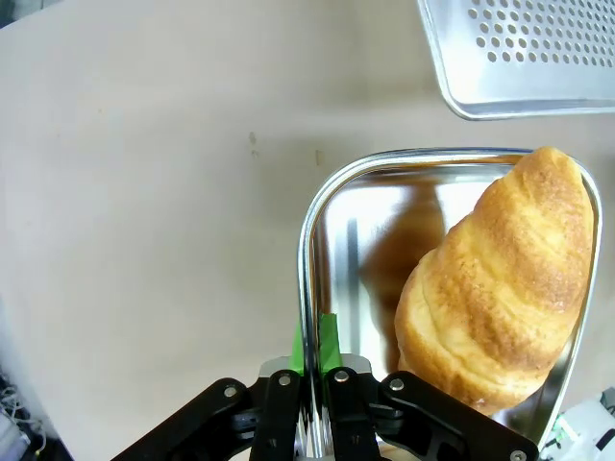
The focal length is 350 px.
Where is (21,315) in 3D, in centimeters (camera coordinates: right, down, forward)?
(-32.7, 9.1, 29.6)

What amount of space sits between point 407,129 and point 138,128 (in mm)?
239

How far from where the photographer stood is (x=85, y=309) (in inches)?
11.91

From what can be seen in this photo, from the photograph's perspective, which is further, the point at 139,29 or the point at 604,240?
the point at 604,240

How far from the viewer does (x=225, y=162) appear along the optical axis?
11.28 inches

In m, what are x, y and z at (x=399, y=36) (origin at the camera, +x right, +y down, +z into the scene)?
(0.083, -0.181, 0.275)

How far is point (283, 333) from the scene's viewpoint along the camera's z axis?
1.073ft

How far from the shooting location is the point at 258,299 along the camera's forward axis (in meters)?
0.317

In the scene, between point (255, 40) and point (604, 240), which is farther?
point (604, 240)

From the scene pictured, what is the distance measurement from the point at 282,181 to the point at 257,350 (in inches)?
6.47

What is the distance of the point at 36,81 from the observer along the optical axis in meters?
0.246

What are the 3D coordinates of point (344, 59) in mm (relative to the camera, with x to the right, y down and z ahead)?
(32, -153, 276)

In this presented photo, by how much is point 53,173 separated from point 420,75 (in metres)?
0.358

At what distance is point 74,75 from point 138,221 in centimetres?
15.8

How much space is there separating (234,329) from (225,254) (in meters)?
0.075

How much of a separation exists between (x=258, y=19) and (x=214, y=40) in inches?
1.64

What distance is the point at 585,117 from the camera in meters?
0.307

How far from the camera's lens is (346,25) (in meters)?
0.268

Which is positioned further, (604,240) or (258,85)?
(604,240)

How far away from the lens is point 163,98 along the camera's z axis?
268 mm

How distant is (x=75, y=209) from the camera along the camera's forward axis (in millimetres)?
280
